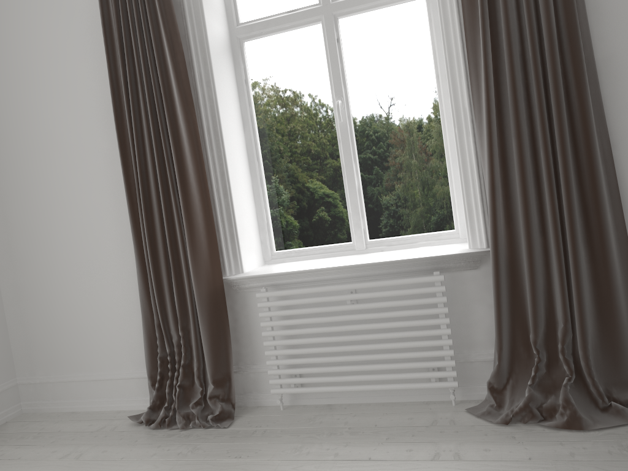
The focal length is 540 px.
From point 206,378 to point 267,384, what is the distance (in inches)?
12.0

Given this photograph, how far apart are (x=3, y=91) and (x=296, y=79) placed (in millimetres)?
1646

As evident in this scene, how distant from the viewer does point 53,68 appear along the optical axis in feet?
9.62

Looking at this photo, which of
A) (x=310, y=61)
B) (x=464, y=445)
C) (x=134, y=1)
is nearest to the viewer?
(x=464, y=445)

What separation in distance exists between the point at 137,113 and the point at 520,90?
5.80 feet

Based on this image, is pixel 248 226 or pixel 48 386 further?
pixel 48 386

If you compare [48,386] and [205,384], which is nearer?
[205,384]

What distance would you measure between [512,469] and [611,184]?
1172 millimetres

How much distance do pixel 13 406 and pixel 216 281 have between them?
1.58m

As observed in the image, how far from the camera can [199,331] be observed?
2.71 metres

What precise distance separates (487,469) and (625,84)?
1585 mm

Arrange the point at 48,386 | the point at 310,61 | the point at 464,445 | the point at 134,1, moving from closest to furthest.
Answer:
the point at 464,445 < the point at 134,1 < the point at 310,61 < the point at 48,386

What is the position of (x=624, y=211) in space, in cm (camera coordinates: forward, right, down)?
(223, 127, -10)

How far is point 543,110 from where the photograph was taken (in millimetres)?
2122

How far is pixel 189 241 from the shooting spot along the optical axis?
2635 mm

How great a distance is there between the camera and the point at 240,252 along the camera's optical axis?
2.77m

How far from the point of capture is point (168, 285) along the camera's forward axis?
2.71 m

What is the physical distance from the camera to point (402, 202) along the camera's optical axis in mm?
2835

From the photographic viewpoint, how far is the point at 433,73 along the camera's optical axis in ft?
8.94

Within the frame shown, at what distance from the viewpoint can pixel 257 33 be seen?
294cm

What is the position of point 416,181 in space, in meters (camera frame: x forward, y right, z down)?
(2.80, 0.53, -0.28)

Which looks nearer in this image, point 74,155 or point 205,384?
point 205,384

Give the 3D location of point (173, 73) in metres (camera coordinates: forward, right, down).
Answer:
(2.60, -0.67, -0.77)
